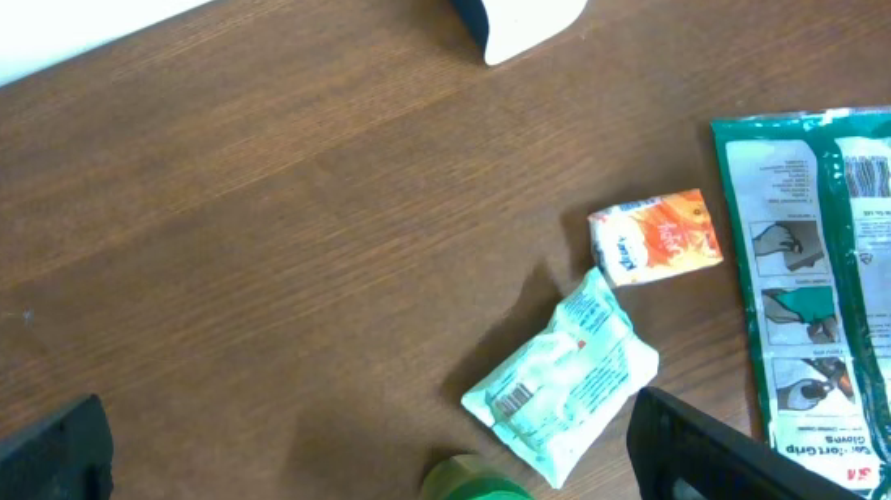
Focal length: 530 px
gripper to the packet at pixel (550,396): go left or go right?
right
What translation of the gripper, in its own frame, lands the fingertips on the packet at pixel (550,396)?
right 11.5 cm, then down 17.1 cm, then forward 18.9 cm
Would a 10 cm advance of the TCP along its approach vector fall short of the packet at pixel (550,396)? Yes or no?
yes
